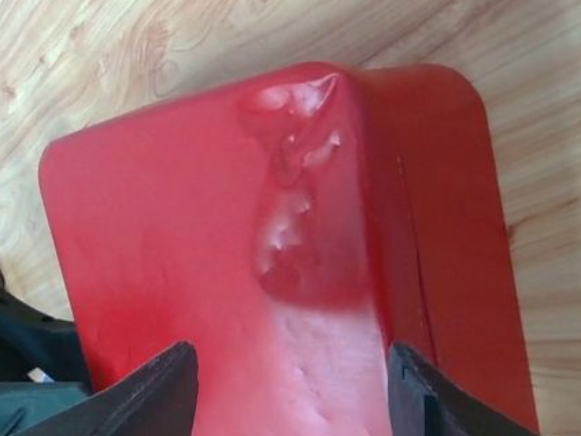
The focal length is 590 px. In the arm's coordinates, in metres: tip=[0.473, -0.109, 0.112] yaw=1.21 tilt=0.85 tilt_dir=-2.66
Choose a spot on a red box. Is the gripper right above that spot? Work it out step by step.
Red box: pixel (278, 226)
Going straight down, the gripper lands at: (334, 332)
Error right in the picture ≈ -0.021 m
Error up in the picture ≈ 0.026 m
Picture right, in the arm's axes = (cos(yaw), sin(yaw)) = (cos(1.21), sin(1.21)) = (0.353, 0.936)
Picture up, in the arm's axes = (-sin(yaw), cos(yaw)) = (-0.936, 0.353)
Move = error right × picture right + error up × picture up = -0.021 × (0.353, 0.936) + 0.026 × (-0.936, 0.353) = (-0.032, -0.010) m
New position = tip + move = (0.473, -0.109) + (-0.032, -0.010) = (0.441, -0.119) m
Distance to move = √((-0.032)² + (-0.010)²) = 0.034 m
Lined up (within 0.02 m)? 0.034 ≥ 0.02, so no
